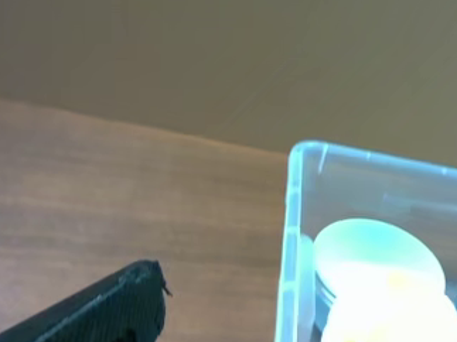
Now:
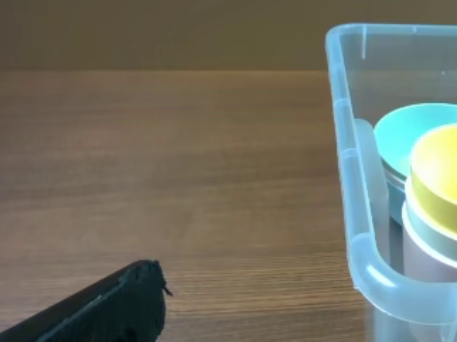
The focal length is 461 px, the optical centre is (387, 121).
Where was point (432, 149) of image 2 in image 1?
[357, 291]
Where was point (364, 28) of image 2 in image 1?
[325, 148]
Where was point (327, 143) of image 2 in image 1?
[271, 232]
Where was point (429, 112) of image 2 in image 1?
[368, 229]
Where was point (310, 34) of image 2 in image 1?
[279, 119]
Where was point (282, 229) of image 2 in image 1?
[213, 316]
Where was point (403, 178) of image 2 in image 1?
[330, 295]
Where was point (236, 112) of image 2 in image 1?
[193, 183]
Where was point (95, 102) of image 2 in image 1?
[58, 147]
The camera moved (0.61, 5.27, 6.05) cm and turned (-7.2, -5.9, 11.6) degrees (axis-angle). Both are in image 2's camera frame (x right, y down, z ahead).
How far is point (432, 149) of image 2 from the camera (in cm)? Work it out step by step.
Match in image 1: (357, 291)
Lens distortion: small
With the camera's turn undone = (357, 291) rotated by (7.2, 5.9, -11.6) degrees = (432, 226)
Parallax in y = 226 - 149 = 77 px
Pixels from centre = 226 - 121 = 105 px
Depth = (focal length × move down - pixels from centre × move ahead) / parallax = (461 × 5.27 - 105 × 6.05) / 77 = (2429.47 - 635.25) / 77 = 1794.22 / 77 = 23.3 cm
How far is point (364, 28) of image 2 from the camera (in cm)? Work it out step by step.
Match in image 1: (325, 148)
Lens distortion: small
With the camera's turn undone = (325, 148) rotated by (7.2, 5.9, -11.6) degrees = (373, 97)
Parallax in y = 97 - 28 = 69 px
Pixels from centre = 97 - 121 = -24 px
Depth = (focal length × move down - pixels from centre × move ahead) / parallax = (461 × 5.27 - (-24) × 6.05) / 69 = (2429.47 - (-145.2)) / 69 = 2574.67 / 69 = 37.3 cm
